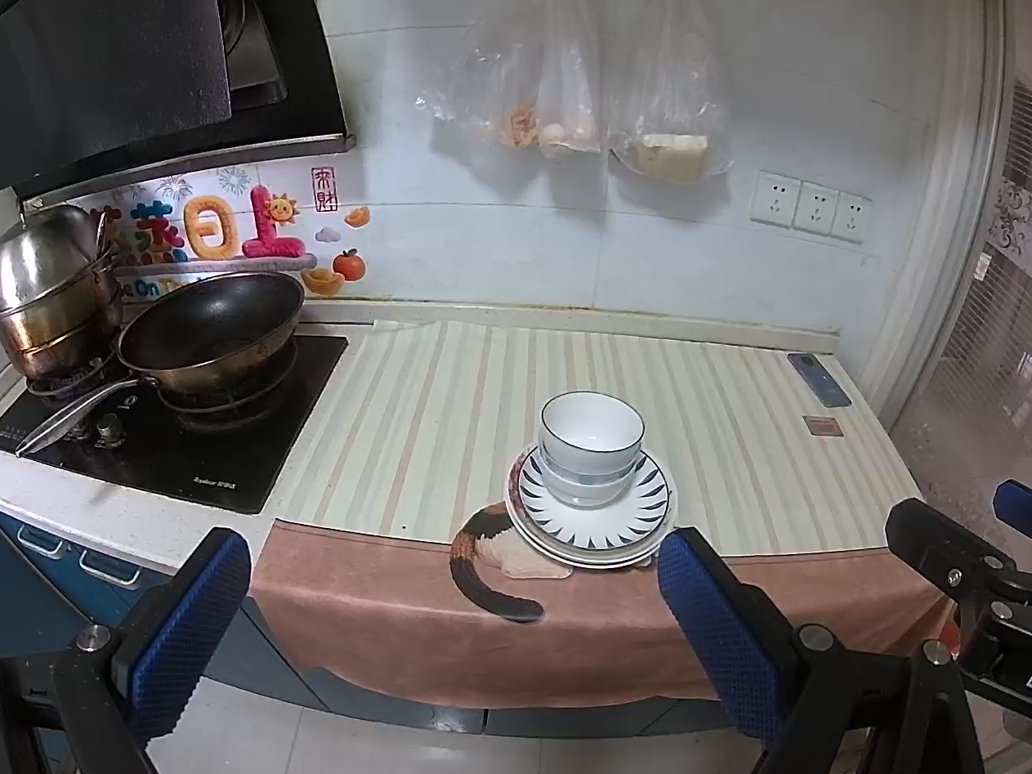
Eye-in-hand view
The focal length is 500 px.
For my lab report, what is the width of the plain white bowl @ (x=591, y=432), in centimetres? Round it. 11 centimetres
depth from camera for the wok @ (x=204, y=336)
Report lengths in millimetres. 776 millimetres
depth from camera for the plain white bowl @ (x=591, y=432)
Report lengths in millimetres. 557 millimetres
